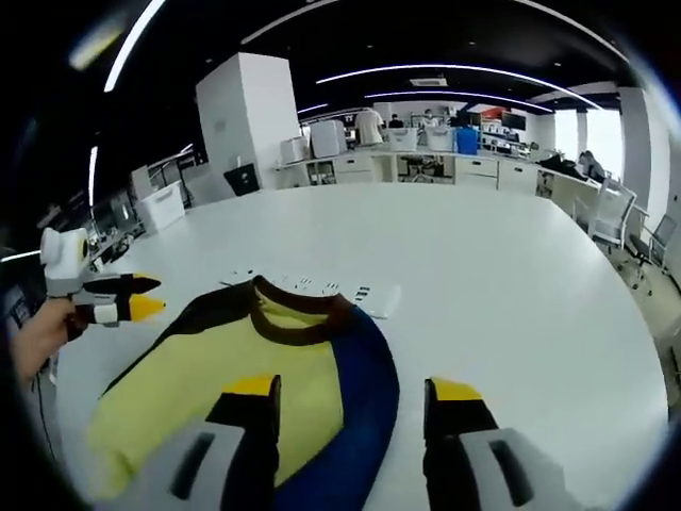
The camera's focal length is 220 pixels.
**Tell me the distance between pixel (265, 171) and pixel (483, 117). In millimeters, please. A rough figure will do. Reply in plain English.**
In the real scene, pixel (265, 171) and pixel (483, 117) are separated by 5183 millimeters, point to point.

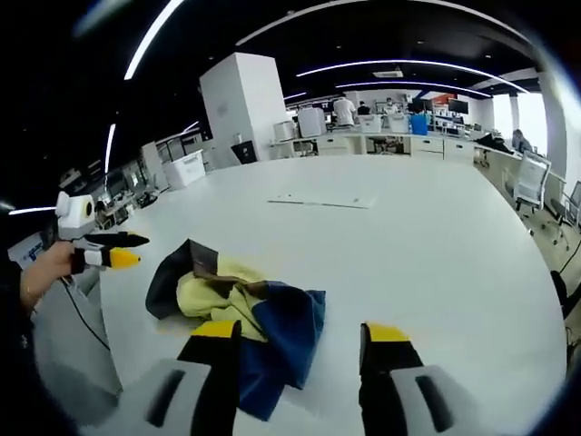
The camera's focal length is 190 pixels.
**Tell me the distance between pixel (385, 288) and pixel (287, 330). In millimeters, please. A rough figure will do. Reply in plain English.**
In the real scene, pixel (385, 288) and pixel (287, 330) are separated by 143 millimeters, point to point.

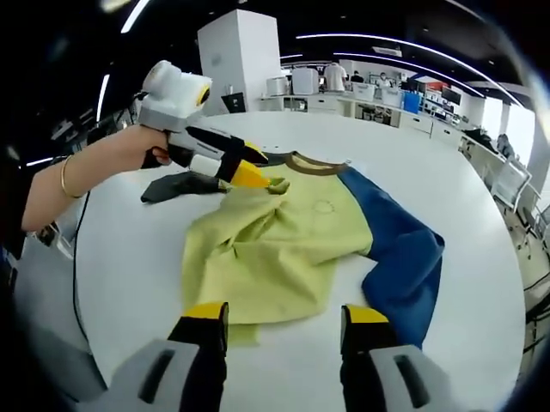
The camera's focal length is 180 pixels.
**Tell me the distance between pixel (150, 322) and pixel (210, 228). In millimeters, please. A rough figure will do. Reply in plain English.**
In the real scene, pixel (150, 322) and pixel (210, 228) are separated by 142 millimeters, point to point.

